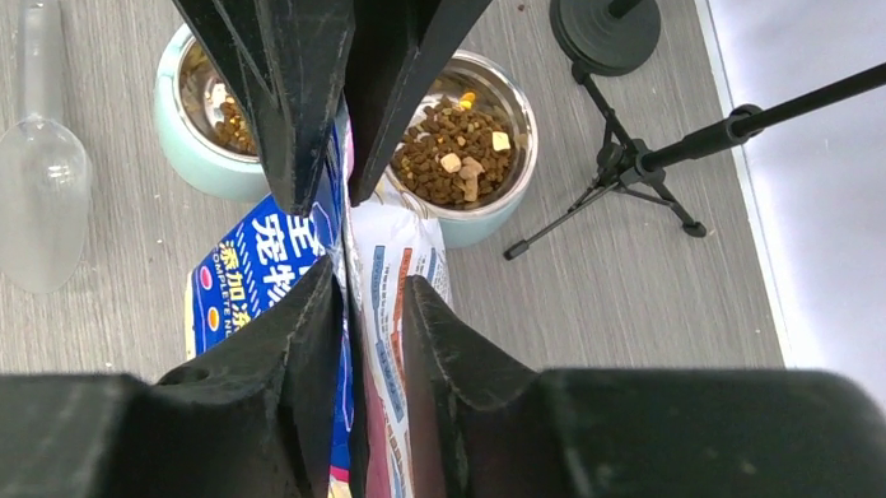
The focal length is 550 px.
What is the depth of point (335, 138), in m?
0.134
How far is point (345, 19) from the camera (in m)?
0.099
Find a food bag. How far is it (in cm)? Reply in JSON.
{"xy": [395, 243], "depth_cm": 23.3}
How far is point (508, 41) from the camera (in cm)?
50.3
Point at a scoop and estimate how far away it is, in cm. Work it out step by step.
Pixel: (42, 168)
Endpoints: (0, 140), (81, 143)
Apparent size = sqrt((81 - 0)**2 + (143 - 140)**2) = 81 px
Real size ~ 5.4 cm
Depth = focal length * real size / apparent size = 550 * 5.4 / 81 = 36.7 cm
